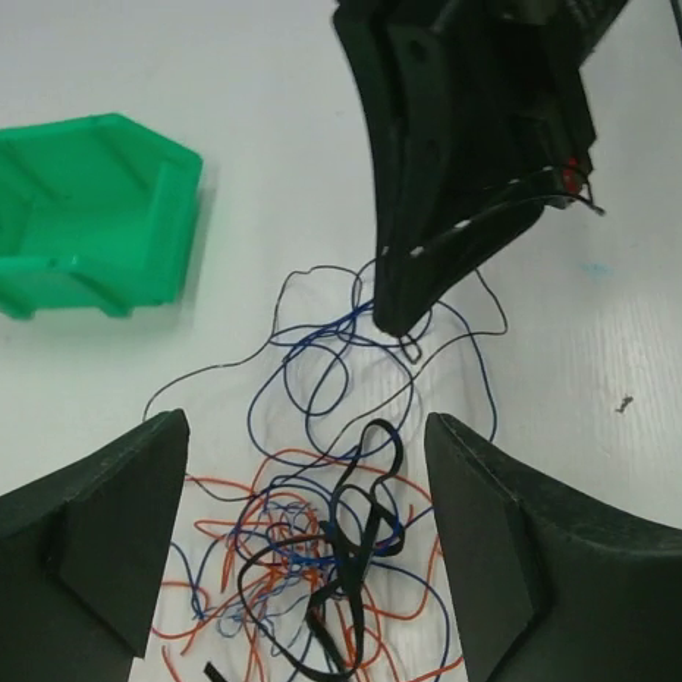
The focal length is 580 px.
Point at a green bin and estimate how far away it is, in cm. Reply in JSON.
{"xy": [69, 213], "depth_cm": 47.5}
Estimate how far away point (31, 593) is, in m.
0.072
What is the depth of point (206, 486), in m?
0.362
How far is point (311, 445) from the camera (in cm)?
35.3
